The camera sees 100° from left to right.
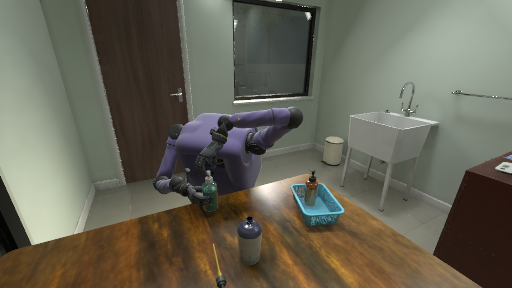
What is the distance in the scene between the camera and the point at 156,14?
2.182 meters

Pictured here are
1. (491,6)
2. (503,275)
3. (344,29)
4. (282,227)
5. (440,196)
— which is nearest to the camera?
(282,227)

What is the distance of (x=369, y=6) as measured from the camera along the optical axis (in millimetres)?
2533

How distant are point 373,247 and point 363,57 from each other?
8.432 feet

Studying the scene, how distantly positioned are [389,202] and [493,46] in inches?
62.05

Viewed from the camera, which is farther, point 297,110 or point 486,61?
point 486,61

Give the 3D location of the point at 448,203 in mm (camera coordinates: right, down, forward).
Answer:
(1884, 582, 2124)

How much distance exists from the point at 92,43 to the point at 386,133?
2832 mm

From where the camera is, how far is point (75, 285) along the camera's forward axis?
63.1cm

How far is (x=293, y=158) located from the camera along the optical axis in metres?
3.336

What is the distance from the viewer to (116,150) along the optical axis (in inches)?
94.41

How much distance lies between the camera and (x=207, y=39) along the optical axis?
8.096 feet

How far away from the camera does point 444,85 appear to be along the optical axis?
6.610 feet

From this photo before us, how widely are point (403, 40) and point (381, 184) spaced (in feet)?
5.321

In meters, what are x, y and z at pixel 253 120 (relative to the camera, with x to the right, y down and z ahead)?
(-0.010, -0.095, 0.881)

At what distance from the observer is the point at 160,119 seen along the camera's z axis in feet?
8.250

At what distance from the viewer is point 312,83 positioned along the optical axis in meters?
3.356

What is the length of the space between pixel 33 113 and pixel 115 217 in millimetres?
1090

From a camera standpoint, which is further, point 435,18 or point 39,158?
point 435,18

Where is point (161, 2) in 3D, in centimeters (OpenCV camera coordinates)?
(-94.4, -141.4, 216.9)

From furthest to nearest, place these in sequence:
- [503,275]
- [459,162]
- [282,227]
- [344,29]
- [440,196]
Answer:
[344,29], [440,196], [459,162], [503,275], [282,227]

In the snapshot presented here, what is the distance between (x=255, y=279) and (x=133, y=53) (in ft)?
7.816

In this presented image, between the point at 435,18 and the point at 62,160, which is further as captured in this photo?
the point at 435,18
